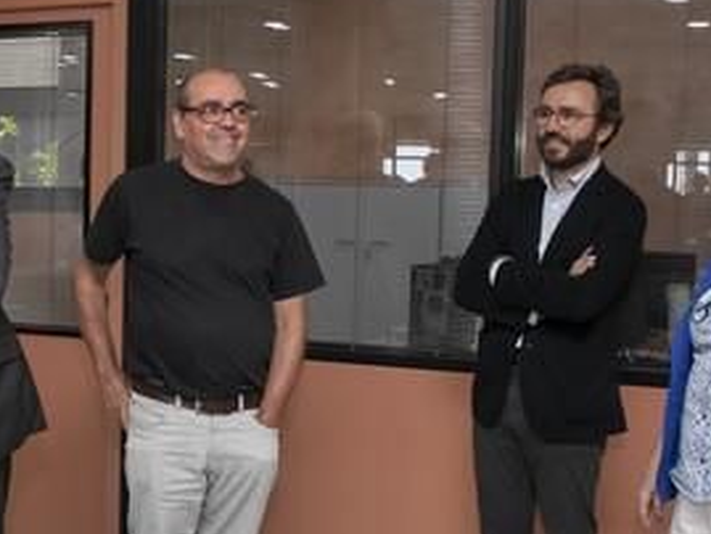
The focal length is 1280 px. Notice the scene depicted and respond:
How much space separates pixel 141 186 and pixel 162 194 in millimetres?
72

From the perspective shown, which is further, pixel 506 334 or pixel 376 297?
pixel 376 297

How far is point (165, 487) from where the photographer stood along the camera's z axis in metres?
3.32

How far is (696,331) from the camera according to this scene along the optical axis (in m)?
2.95

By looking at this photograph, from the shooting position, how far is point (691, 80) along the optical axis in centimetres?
411

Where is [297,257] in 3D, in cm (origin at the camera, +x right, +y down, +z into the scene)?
(-16, -2, 349)

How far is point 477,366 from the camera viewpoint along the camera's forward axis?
379 cm

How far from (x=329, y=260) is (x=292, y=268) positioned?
3.14 feet

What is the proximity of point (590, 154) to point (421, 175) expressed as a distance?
2.68 feet

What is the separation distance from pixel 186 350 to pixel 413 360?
1163 millimetres

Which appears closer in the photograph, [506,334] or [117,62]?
[506,334]

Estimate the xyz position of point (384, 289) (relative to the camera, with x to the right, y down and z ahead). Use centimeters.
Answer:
(9, 8, 437)

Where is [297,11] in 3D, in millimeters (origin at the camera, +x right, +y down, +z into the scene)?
(-207, -882, 4475)

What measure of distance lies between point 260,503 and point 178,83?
5.75 ft

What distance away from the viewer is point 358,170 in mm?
4426

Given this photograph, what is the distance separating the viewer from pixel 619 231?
139 inches

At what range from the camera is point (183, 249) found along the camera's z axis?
3.32 meters

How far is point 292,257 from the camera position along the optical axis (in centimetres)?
349

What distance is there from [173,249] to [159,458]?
0.55 meters

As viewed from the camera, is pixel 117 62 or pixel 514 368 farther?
pixel 117 62

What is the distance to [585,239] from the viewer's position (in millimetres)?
3558
